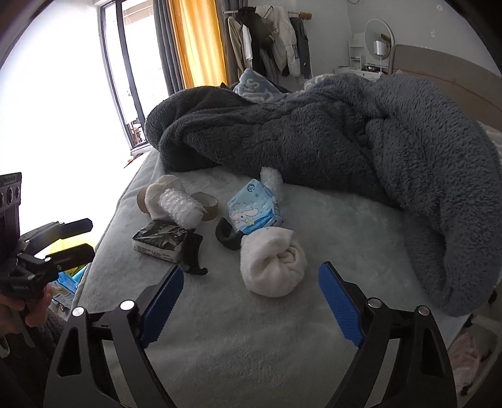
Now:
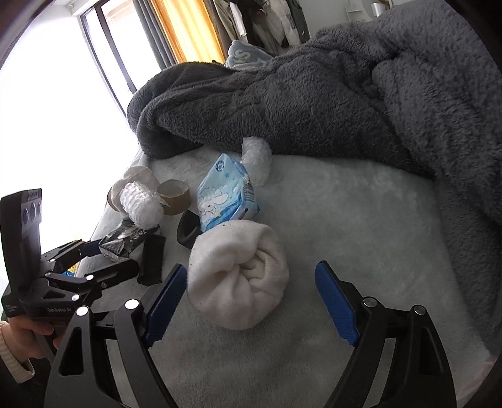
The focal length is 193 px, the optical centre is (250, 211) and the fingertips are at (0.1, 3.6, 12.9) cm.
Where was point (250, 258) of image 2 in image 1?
[285, 250]
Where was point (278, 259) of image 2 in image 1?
[301, 251]
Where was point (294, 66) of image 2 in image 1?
[306, 112]
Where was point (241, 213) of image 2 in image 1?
[272, 223]
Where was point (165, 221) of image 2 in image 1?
[199, 225]
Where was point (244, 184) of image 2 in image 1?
[273, 203]
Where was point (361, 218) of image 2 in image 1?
[349, 232]
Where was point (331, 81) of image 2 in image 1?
[334, 131]
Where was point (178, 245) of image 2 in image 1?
[216, 243]
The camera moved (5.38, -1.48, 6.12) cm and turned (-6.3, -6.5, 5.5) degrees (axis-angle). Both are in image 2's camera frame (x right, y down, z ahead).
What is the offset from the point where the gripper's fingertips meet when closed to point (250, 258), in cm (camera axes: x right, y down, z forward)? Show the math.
In image 1: (285, 250)
Lens distortion: small
With the camera's turn undone = (285, 250) rotated by (6.3, 6.5, -5.5) degrees = (310, 224)
Shift in x = 310 - 250 = 60 px
Pixels from centre = 310 - 250 = 60 px
Depth = (focal length · move right - pixels from centre · move ahead) / shift = (193 · 5.38 - 60 · 6.12) / 60 = (1038.34 - 367.2) / 60 = 671.14 / 60 = 11.2 cm
Right of the camera = (x - centre x) · depth / focal length = (250 - 250) · 11.2 / 193 = 0.0 cm
Down from the camera = (y - centre y) · depth / focal length = (258 - 211) · 11.2 / 193 = 2.7 cm
Offset = (right, down, depth) - fingertips = (0.0, 2.7, 11.2) - (0.1, 3.6, 12.9) = (-0.1, -0.9, -1.7) cm
Between the fingers? maybe
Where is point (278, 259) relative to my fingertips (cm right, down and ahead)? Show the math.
In image 1: (301, 251)
Lens distortion: small
With the camera's turn undone = (301, 251) rotated by (6.3, 6.5, -5.5) degrees = (327, 224)
Shift in x = 327 - 278 = 49 px
Pixels from centre = 327 - 250 = 77 px
Depth = (focal length · move right - pixels from centre · move ahead) / shift = (193 · 5.38 - 77 · 6.12) / 49 = (1038.34 - 471.24) / 49 = 567.1 / 49 = 11.6 cm
Right of the camera = (x - centre x) · depth / focal length = (278 - 250) · 11.6 / 193 = 1.7 cm
Down from the camera = (y - centre y) · depth / focal length = (259 - 211) · 11.6 / 193 = 2.9 cm
Offset = (right, down, depth) - fingertips = (1.7, 2.9, 11.6) - (0.1, 3.6, 12.9) = (1.6, -0.7, -1.3) cm
Between the fingers? maybe
